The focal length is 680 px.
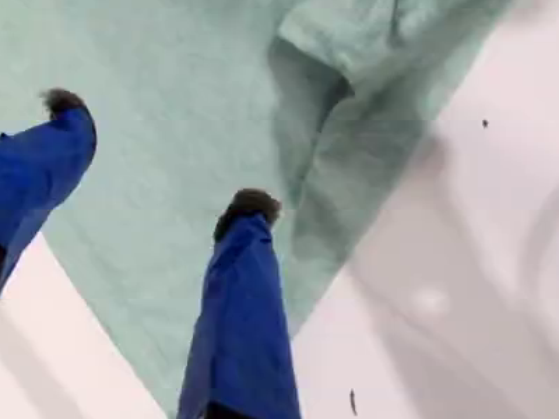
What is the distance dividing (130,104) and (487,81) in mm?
176

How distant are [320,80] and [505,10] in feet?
0.246

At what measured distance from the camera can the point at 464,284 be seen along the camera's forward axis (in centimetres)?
29.1

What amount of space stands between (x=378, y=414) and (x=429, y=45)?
16.2 centimetres

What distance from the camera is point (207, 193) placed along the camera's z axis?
0.342 meters

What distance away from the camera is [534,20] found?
0.266 metres

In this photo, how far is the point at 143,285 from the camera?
374 millimetres

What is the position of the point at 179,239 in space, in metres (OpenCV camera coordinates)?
(-0.053, 0.016, 0.357)

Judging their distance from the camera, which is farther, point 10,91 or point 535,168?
point 10,91

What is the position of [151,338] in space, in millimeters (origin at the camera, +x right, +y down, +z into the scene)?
(-72, 73, 378)

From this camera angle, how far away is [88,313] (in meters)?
0.400

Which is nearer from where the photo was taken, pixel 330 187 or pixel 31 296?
pixel 330 187

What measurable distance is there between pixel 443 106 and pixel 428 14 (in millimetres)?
36

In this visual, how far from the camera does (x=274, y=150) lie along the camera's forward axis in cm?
31.9

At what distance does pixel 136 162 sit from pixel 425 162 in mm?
153

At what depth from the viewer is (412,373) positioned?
1.003ft

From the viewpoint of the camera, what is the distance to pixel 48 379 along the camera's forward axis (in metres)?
0.423

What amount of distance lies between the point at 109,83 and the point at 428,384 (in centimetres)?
21.9

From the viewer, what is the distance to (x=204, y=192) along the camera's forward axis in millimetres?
342

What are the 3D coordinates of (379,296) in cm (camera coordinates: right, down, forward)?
(4.4, 3.9, 30.8)

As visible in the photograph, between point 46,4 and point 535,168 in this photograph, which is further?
point 46,4
